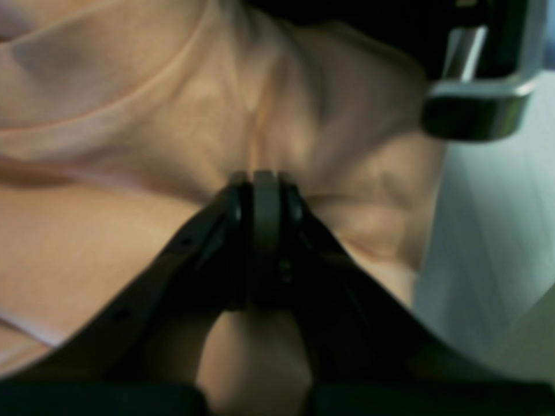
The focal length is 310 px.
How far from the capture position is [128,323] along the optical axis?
5.8 centimetres

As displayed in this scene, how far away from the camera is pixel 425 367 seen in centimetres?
5.2

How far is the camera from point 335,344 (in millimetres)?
72

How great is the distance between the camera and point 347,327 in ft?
0.217

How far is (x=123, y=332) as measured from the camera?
0.055 m

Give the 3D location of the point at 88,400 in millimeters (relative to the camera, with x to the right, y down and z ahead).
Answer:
(-23, 23, 36)

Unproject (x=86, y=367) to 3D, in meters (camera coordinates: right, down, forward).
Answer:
(-0.031, 0.026, 0.048)

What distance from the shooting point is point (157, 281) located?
69 mm

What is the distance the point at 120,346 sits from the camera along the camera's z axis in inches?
2.06

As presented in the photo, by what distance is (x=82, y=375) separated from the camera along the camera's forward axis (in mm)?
47

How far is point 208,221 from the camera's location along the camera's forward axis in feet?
0.301
